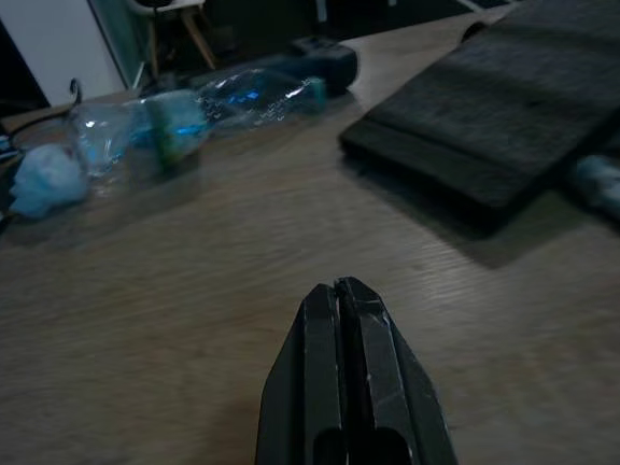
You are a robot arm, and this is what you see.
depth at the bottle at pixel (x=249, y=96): 364 mm.
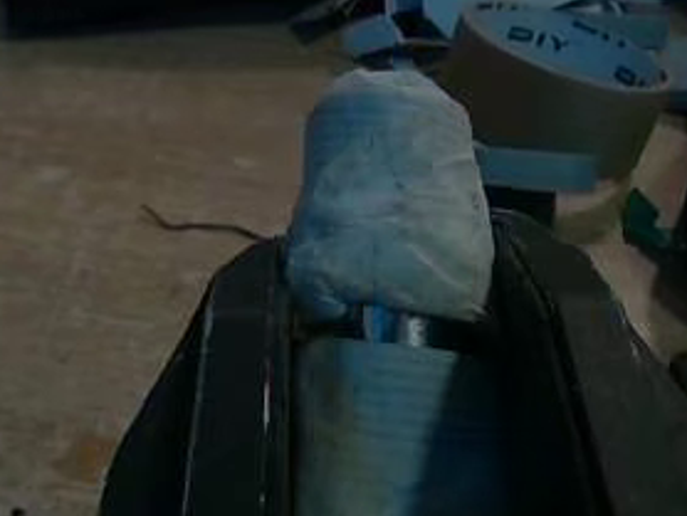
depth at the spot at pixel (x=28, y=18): 369 mm.
